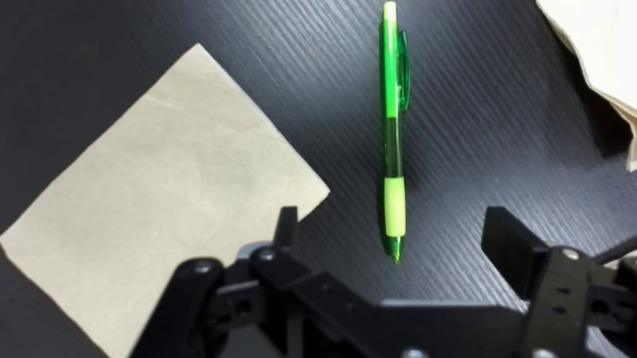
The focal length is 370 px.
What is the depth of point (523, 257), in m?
0.13
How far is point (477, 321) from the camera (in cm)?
9.0
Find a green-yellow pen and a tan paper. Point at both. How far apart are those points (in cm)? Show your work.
Green-yellow pen: pixel (394, 208), depth ~ 19.2 cm
Tan paper: pixel (164, 164), depth ~ 20.0 cm
Difference across the image ~ 12.7 cm
Depth difference = 20.0 - 19.2 = 0.8 cm
Straight-line distance = sqrt(difference across the image**2 + depth difference**2) = sqrt(12.7**2 + 0.8**2) = 12.7 cm
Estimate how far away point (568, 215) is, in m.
0.20
